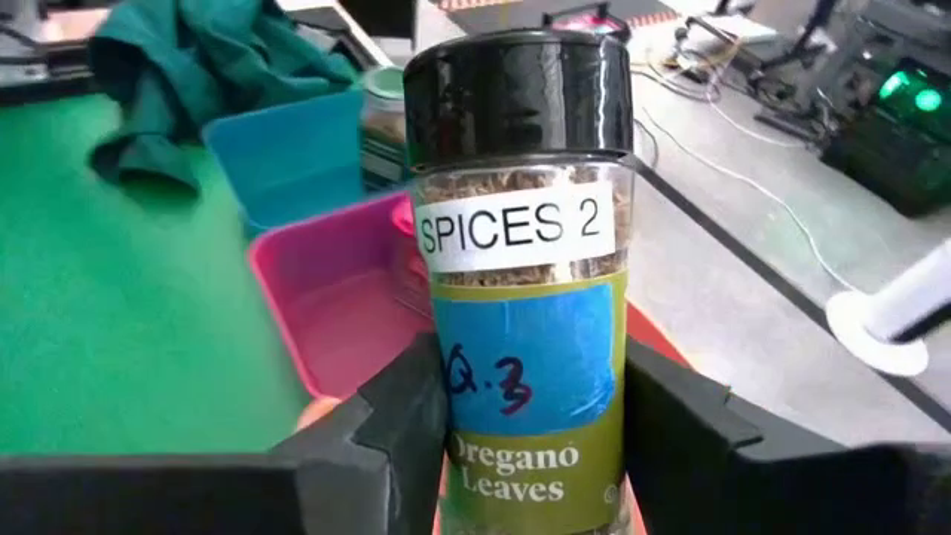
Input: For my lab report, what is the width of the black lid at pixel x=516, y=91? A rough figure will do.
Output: 19 mm
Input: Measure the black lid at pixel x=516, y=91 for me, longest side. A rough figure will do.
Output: 40 mm
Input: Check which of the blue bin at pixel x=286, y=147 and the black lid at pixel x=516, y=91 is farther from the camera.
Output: The blue bin
